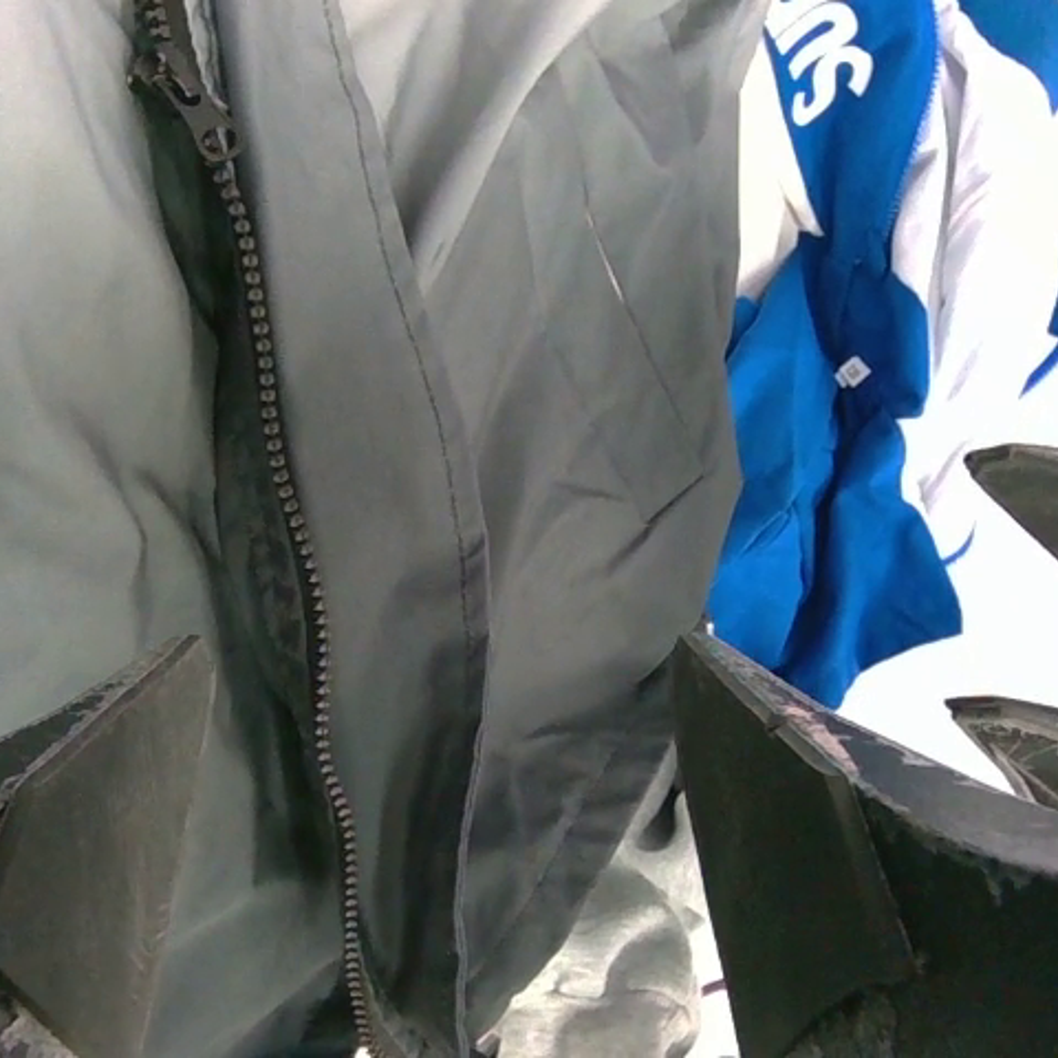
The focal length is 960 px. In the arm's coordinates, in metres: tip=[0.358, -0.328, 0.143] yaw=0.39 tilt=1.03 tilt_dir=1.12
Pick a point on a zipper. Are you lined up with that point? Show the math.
Zipper: pixel (166, 67)
Spot straight below the gripper: (149, 561)
Offset right in the image ≈ 0.014 m
Offset up in the image ≈ 0.095 m
Image right, in the arm's axes = (cos(yaw), sin(yaw)) = (cos(0.39), sin(0.39)) = (0.925, 0.380)
Image up, in the arm's axes = (-sin(yaw), cos(yaw)) = (-0.380, 0.925)
Move = offset right × image right + offset up × image up = 0.014 × (0.925, 0.380) + 0.095 × (-0.380, 0.925) = (-0.023, 0.093) m
Goal = tip + move = (0.358, -0.328) + (-0.023, 0.093) = (0.335, -0.235) m
Distance to move = √((-0.023)² + 0.093²) = 0.096 m
Lined up (within 0.02 m)? 0.096 ≥ 0.02, so no
